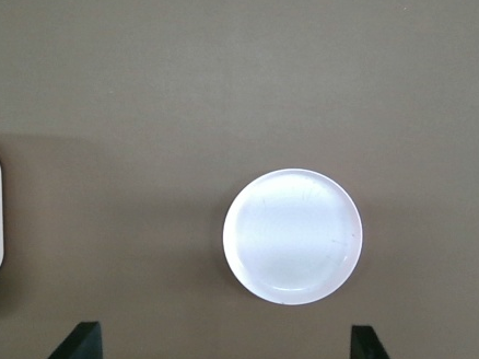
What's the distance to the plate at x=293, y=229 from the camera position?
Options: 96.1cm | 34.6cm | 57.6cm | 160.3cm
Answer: 57.6cm
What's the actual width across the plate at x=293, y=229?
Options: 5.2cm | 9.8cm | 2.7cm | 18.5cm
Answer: 18.5cm
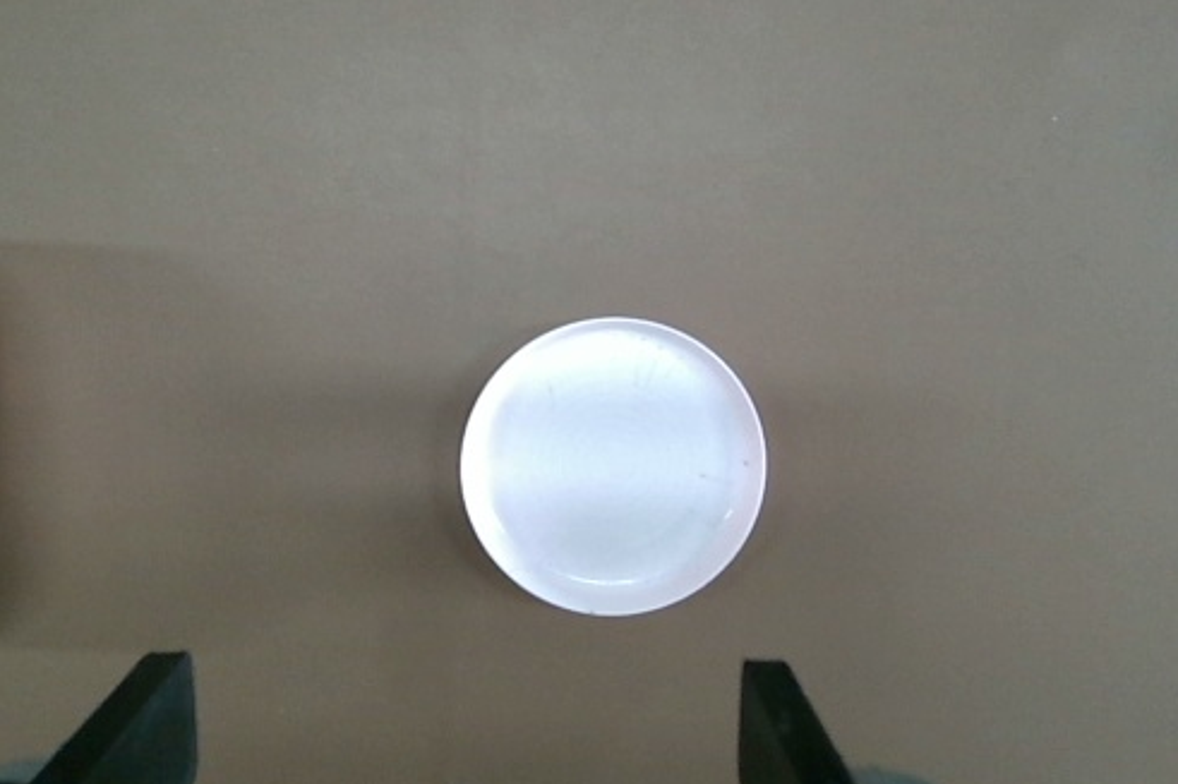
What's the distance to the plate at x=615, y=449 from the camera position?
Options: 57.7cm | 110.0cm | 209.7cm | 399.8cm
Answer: 57.7cm
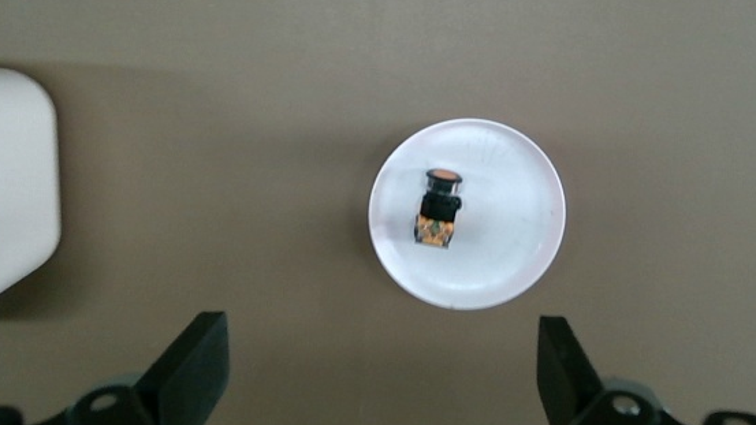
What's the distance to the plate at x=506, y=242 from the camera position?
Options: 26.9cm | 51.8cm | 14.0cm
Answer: 51.8cm
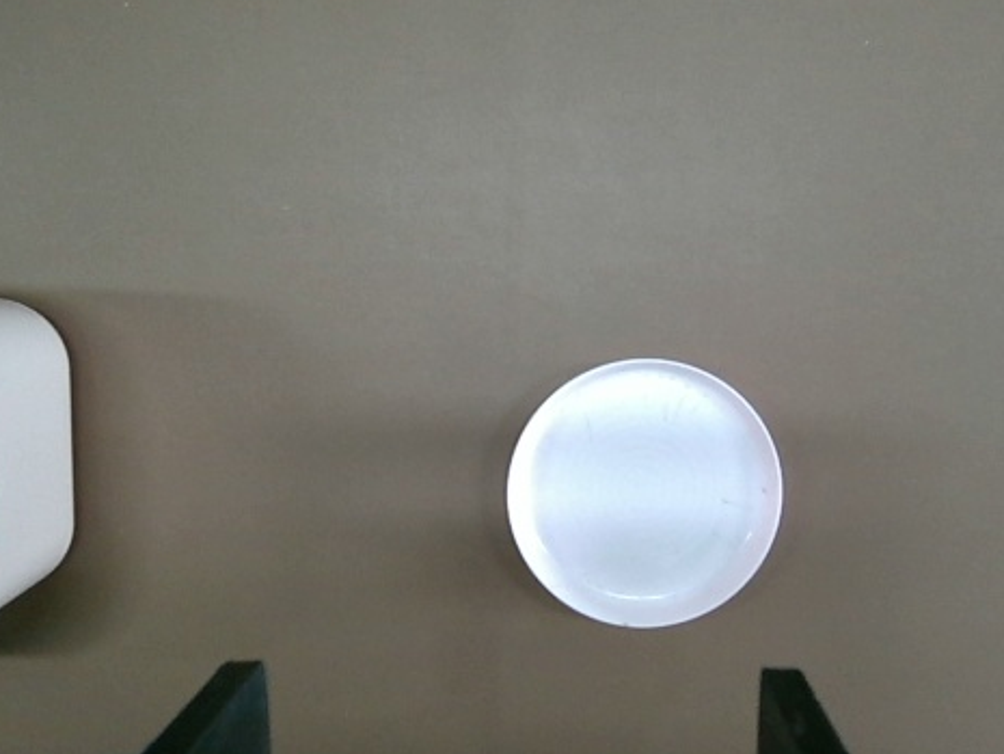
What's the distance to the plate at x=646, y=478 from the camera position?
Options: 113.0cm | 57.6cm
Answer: 57.6cm
